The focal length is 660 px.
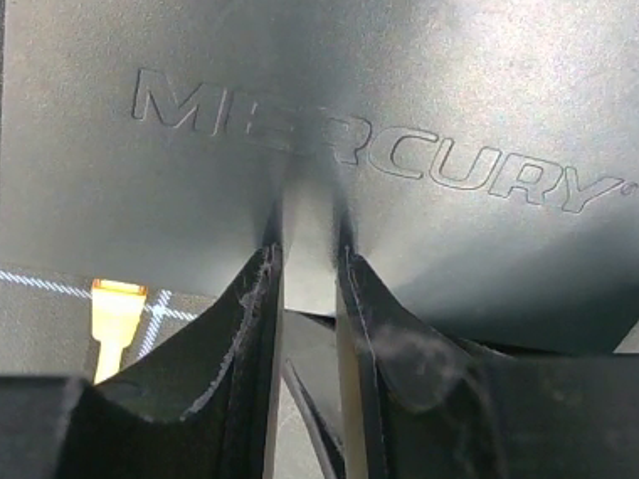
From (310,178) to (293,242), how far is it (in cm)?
1.8

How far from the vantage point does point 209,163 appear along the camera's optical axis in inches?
5.27

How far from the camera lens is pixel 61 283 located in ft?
0.613

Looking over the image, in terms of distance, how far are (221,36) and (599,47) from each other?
0.233ft

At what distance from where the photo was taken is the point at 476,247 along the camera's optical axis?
15.3 cm

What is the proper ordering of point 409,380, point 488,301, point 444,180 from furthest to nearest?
point 488,301, point 444,180, point 409,380

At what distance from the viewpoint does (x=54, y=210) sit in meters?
0.139

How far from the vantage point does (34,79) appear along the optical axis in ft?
0.391

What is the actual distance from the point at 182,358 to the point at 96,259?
7.2 centimetres

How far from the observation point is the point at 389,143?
0.133 m

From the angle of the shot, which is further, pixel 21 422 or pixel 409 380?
pixel 409 380

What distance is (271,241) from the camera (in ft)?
0.486

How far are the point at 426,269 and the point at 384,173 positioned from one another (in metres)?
0.030

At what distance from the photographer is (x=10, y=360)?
0.206 metres

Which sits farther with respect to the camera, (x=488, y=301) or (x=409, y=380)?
(x=488, y=301)

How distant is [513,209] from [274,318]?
6.4cm

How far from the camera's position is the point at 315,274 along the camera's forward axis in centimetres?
15.5

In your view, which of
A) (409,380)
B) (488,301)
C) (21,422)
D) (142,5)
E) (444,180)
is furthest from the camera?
(488,301)

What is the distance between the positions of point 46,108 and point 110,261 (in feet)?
0.130

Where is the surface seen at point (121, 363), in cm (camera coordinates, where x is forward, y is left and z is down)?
(20.7, 6.1, 3.8)

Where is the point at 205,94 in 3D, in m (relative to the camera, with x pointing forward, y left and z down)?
(0.124, 0.022, -0.027)

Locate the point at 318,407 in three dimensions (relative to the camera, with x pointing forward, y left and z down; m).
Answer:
(0.173, 0.000, 0.043)

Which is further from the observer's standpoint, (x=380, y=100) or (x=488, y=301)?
(x=488, y=301)
